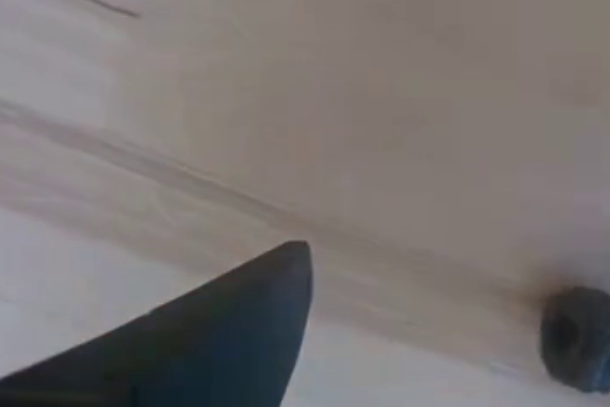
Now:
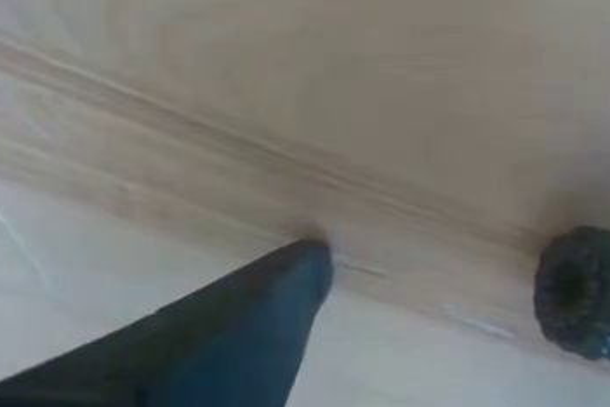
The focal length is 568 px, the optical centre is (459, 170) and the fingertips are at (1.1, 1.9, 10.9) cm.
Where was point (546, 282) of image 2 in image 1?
[548, 330]
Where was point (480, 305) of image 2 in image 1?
[494, 348]
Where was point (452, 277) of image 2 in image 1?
[474, 326]
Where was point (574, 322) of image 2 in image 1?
[569, 362]
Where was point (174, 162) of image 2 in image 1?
[264, 239]
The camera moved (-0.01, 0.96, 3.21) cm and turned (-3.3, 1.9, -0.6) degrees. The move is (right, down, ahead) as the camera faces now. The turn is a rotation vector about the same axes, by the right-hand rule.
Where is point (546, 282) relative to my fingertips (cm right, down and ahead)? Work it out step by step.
Match in image 1: (548, 330)
Lens distortion: small
With the camera's turn undone = (548, 330) rotated by (3.3, -1.9, 0.6) degrees = (526, 295)
Parallax in x = 526 - 546 = -20 px
Pixels from centre = 526 - 459 = 67 px
Depth = (focal length × move right - pixels from centre × move ahead) / parallax = (568 × (-0.01) - 67 × 3.21) / (-20) = (-5.68 - 215.07) / (-20) = -220.75 / (-20) = 11.0 cm
Right of the camera = (x - centre x) × depth / focal length = (546 - 459) × 11.0 / 568 = 1.7 cm
Down from the camera = (y - centre y) × depth / focal length = (282 - 170) × 11.0 / 568 = 2.2 cm
Offset = (right, down, depth) - fingertips = (1.7, 2.2, 11.0) - (1.1, 1.9, 10.9) = (0.6, 0.3, 0.1) cm
Is that point where the fingertips would close? yes
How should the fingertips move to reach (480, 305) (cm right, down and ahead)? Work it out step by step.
Match in image 1: (494, 348)
Lens distortion: small
With the camera's turn undone = (494, 348) rotated by (3.3, -1.9, 0.6) degrees = (473, 313)
Parallax in y = 313 - 305 = 8 px, too small to triangulate
Depth by eye ≈ 11.6 cm
Right of the camera = (x - centre x) × depth / focal length = (480 - 459) × 11.6 / 568 = 0.4 cm
Down from the camera = (y - centre y) × depth / focal length = (305 - 170) × 11.6 / 568 = 2.8 cm
Offset = (right, down, depth) - fingertips = (0.4, 2.8, 11.6) - (1.1, 1.9, 10.9) = (-0.7, 0.9, 0.7) cm
Is that point where the fingertips would close? maybe
